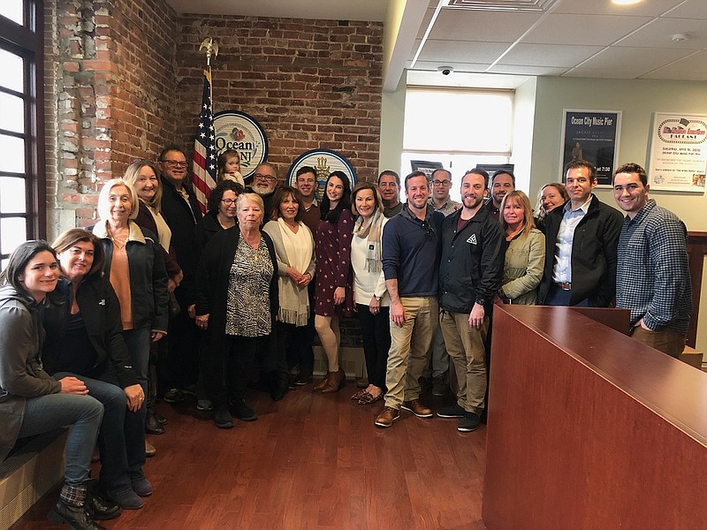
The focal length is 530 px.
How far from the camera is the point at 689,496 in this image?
95 centimetres

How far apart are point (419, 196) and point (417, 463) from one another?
157 cm

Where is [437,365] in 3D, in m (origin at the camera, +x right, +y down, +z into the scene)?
(0.65, 0.77, 4.11)

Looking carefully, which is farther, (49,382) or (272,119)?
(272,119)

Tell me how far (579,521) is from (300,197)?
3.23m

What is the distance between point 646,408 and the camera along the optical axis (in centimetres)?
110

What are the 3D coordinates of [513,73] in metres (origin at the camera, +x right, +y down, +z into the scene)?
(1.47, -1.76, 4.91)

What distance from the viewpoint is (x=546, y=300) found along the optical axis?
3.18 metres

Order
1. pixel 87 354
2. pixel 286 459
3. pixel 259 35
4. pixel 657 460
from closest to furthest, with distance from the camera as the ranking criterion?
pixel 657 460 → pixel 87 354 → pixel 286 459 → pixel 259 35

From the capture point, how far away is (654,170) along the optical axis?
505 centimetres

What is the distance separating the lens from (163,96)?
4.39 meters

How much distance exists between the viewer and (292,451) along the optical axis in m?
3.04

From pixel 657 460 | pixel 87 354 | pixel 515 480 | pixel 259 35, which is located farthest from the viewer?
pixel 259 35

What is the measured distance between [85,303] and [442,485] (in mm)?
1918

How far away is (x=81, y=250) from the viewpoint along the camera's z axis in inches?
88.7

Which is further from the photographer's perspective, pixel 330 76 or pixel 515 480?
pixel 330 76

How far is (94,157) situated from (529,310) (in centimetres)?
280

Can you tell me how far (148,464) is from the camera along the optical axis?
2855 mm

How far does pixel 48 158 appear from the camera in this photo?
3.32 metres

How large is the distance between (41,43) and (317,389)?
2908 mm

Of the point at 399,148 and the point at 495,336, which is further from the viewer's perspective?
the point at 399,148

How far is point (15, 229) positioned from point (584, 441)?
315cm

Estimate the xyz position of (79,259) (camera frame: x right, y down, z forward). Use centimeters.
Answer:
(-115, -2, 225)
